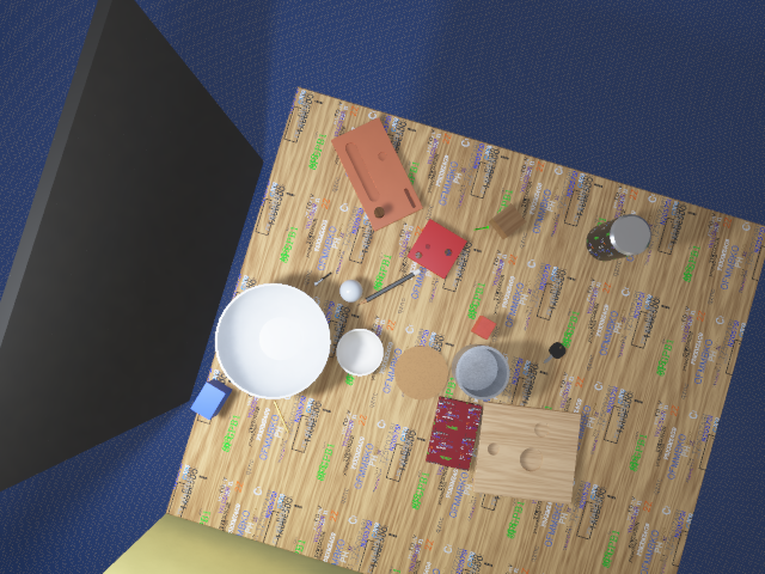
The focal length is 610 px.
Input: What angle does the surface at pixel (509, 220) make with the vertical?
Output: 90°
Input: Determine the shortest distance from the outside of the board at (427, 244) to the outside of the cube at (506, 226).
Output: 5.3 centimeters
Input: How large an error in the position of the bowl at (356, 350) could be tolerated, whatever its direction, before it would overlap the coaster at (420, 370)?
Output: 3.2 centimeters
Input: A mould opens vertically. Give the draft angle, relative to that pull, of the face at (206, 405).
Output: 90°
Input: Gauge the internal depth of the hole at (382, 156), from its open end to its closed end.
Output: 0.4 centimeters
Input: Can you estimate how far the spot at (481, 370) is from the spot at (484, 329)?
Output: 8.2 centimeters
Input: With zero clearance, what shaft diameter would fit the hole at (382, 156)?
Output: 1.6 centimeters
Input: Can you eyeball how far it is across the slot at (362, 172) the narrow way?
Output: 2.0 centimeters
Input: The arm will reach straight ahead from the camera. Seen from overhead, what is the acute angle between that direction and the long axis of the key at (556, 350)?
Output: 47°
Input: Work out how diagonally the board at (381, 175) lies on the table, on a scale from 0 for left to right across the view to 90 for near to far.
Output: 64°
